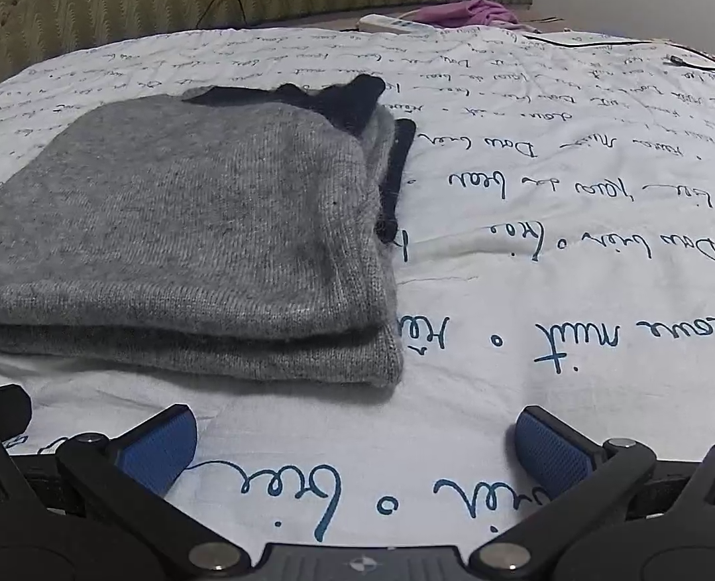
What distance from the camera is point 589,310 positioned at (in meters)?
0.17

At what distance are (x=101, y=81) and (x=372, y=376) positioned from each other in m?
0.58

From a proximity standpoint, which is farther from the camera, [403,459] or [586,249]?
[586,249]

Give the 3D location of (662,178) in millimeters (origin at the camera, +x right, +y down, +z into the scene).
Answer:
(197, -73, 270)

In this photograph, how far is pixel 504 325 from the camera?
6.82 inches

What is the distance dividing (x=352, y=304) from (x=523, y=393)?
0.207 feet

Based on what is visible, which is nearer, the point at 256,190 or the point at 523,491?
the point at 523,491

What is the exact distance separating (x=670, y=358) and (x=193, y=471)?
160mm

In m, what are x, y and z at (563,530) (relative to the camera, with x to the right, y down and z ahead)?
(0.030, 0.035, 0.061)

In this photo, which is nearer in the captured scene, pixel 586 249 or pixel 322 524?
pixel 322 524

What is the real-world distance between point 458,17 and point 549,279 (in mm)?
944

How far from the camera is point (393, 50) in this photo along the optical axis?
55.4 cm

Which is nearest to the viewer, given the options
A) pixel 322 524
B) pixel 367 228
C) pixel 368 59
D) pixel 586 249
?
pixel 322 524

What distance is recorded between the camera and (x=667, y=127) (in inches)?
14.13

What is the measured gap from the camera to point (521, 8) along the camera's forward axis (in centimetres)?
177.8

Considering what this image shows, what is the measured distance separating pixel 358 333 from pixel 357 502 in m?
0.05

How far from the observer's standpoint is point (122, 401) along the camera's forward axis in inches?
5.69

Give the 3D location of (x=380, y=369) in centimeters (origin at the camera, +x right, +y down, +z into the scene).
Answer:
(0.6, 2.3, 14.0)

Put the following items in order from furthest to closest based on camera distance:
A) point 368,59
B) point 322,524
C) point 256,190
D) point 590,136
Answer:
point 368,59
point 590,136
point 256,190
point 322,524

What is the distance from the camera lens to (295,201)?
0.17m

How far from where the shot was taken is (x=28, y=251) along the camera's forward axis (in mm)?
172

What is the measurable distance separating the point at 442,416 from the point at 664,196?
0.21m

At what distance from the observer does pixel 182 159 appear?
0.20 m
